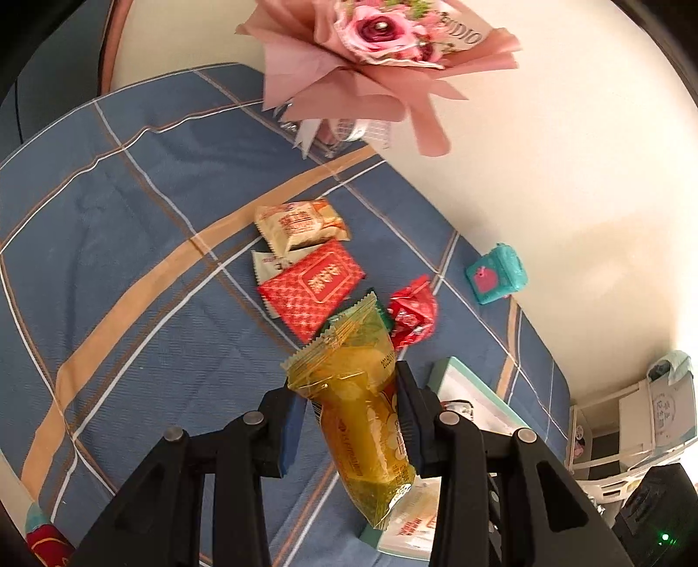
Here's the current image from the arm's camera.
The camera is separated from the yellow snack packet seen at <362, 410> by 98 mm.
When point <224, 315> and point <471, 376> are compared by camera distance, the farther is point <471, 376>.
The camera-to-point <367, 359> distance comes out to 105 mm.
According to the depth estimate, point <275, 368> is 223 mm from the camera.
